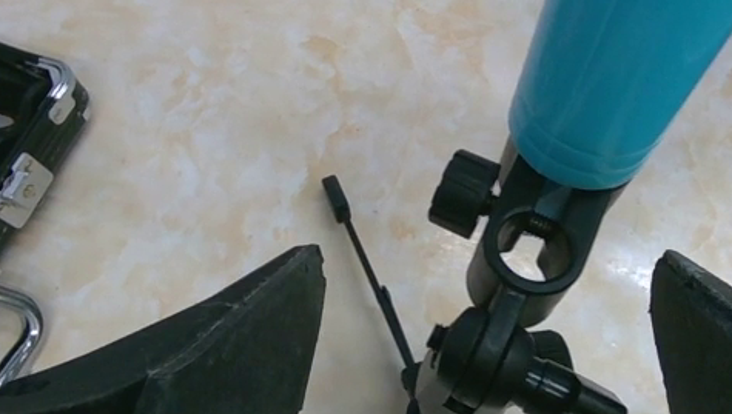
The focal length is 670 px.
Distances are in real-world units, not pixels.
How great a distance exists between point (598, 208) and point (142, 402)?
0.094 meters

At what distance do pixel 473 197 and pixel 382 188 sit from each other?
0.200 m

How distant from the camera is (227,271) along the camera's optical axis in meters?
0.328

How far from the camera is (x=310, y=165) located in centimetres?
34.6

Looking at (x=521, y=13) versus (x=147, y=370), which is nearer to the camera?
(x=147, y=370)

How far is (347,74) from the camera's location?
0.364 metres

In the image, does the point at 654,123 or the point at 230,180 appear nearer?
the point at 654,123

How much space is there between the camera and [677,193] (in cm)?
33.1

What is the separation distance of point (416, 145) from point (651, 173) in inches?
4.95

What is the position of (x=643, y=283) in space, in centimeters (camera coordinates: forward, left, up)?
(31.5, -13.7, -3.9)

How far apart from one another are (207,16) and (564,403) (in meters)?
0.322

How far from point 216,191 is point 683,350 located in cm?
26.4

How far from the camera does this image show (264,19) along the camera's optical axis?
37.9 centimetres

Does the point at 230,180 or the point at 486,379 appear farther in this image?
the point at 230,180

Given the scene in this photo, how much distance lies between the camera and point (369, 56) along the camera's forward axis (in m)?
0.368

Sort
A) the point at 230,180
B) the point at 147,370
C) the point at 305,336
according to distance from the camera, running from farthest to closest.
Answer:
the point at 230,180 > the point at 305,336 > the point at 147,370

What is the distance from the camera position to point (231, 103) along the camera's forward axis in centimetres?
36.0

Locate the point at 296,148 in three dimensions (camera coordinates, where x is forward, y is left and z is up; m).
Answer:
(0.350, 0.034, 0.030)

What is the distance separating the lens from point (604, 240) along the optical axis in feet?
1.063

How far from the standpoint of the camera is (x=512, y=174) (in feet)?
0.449

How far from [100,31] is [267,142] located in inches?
4.44

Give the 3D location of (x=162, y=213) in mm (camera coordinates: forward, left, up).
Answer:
(340, 96, -3)

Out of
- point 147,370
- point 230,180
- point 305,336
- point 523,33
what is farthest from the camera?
point 523,33
